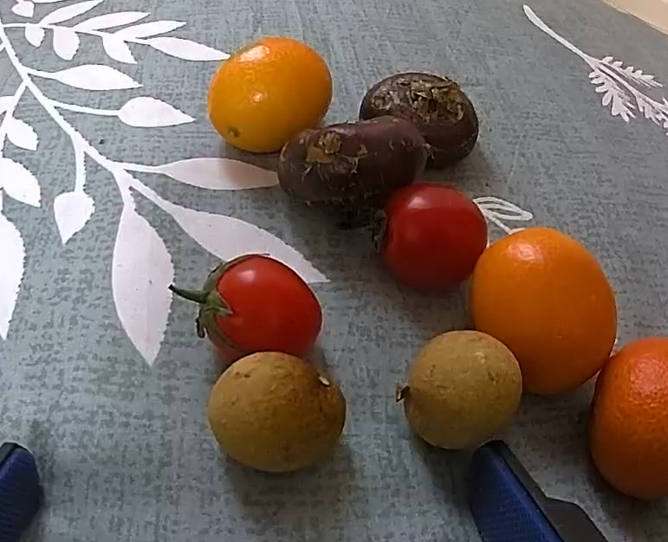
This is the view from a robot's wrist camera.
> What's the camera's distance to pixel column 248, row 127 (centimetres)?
16.3 cm.
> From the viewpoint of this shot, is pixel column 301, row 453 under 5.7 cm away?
Nope.
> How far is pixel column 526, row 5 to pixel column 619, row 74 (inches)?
3.1 in.
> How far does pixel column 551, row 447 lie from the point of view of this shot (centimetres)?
12.2 cm.
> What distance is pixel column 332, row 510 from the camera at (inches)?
4.2 in.
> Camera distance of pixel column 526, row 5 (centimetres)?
29.8 cm.
